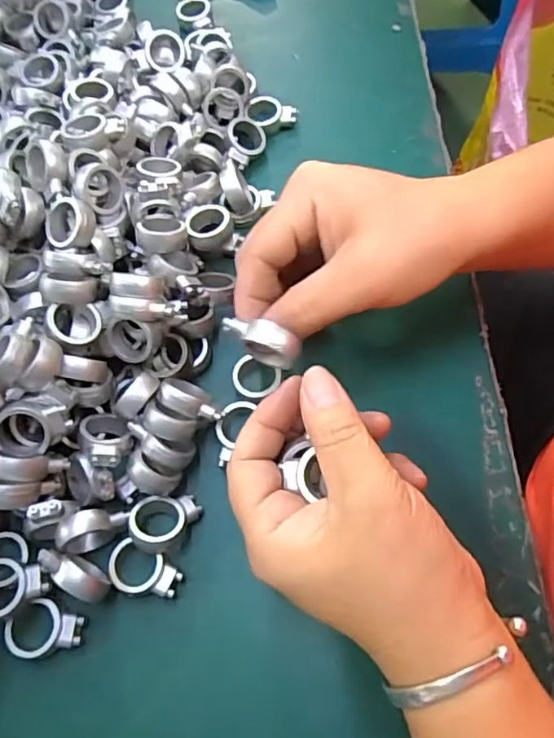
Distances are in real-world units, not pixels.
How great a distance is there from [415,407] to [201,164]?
19.7 cm

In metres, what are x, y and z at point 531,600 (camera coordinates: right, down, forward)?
(0.111, 0.101, 0.251)

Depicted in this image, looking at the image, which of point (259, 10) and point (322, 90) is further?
point (259, 10)

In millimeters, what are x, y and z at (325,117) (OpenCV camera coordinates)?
(32, -168, 384)

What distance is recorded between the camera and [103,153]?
0.319 meters

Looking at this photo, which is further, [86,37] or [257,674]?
[86,37]

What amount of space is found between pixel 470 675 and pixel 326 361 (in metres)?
0.157

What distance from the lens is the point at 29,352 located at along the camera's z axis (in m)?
0.264

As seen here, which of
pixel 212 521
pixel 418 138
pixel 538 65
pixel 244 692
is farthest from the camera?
pixel 538 65

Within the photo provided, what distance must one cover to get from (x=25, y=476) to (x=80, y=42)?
313 mm

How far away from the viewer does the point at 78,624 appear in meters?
0.258

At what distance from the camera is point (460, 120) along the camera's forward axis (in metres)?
1.304

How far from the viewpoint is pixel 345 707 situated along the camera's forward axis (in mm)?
242

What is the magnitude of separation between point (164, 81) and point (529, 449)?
0.337 meters

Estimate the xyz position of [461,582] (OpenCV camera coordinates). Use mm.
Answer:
(62, 72, 192)

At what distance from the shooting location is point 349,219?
9.34 inches

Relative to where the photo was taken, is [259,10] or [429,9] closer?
[259,10]

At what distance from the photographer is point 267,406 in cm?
23.1

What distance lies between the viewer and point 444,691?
0.600 ft

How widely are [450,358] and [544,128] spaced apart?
668 mm

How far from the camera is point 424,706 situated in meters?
0.187

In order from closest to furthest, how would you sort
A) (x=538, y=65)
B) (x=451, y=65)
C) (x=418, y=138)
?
(x=418, y=138) → (x=538, y=65) → (x=451, y=65)

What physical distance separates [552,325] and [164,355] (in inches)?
10.79
